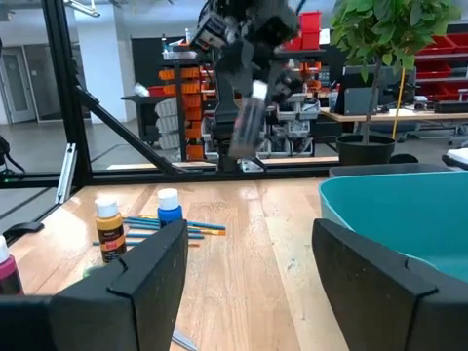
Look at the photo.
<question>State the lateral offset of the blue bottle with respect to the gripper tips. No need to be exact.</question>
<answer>For the fingers to line up with the blue bottle, the hand should shift 3 inches left.</answer>
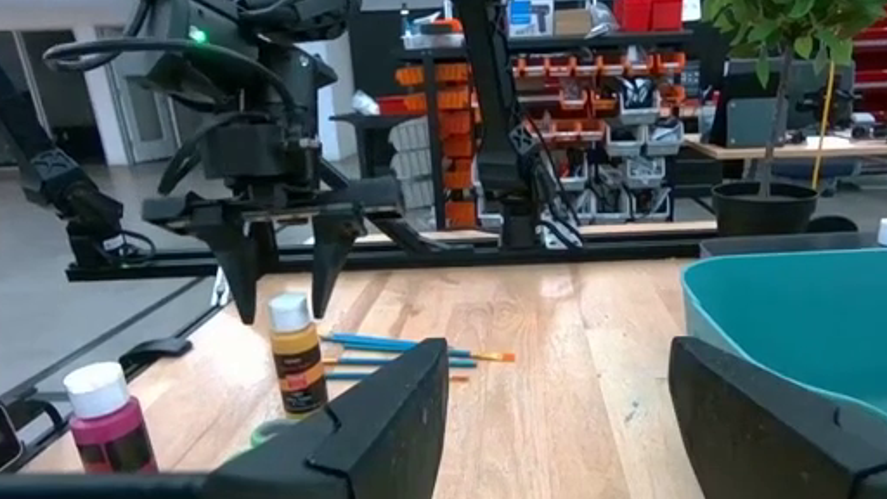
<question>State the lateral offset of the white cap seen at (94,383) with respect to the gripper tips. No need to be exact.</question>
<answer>For the fingers to line up with the white cap seen at (94,383), the hand should shift 8 inches left.</answer>
